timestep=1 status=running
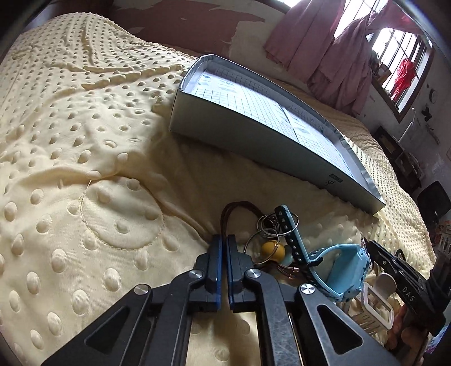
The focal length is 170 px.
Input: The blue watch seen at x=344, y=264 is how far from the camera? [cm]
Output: 12.3
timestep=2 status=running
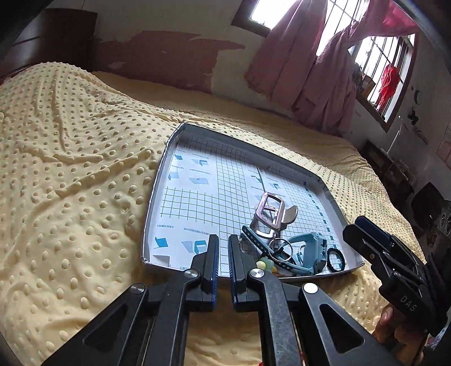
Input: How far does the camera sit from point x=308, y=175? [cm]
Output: 38.4
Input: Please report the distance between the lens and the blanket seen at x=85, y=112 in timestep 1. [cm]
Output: 10.5
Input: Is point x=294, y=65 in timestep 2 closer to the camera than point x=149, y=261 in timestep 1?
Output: no
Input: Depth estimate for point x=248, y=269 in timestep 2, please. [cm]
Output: 8.7
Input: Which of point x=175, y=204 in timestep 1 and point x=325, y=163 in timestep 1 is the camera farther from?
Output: point x=325, y=163 in timestep 1
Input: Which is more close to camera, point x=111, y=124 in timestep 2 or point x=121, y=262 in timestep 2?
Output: point x=121, y=262 in timestep 2
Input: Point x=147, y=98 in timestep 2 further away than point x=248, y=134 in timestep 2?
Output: yes
